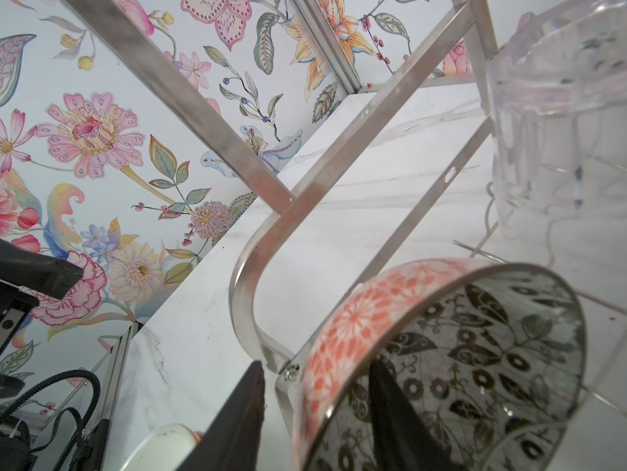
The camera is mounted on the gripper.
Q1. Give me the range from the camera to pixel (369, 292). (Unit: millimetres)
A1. 82 millimetres

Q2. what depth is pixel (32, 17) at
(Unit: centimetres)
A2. 39.4 centimetres

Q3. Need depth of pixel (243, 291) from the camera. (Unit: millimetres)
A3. 147 millimetres

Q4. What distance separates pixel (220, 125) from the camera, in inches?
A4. 4.6 inches

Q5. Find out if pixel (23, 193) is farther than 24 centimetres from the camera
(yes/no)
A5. yes

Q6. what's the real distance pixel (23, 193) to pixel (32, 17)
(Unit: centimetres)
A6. 27.0 centimetres

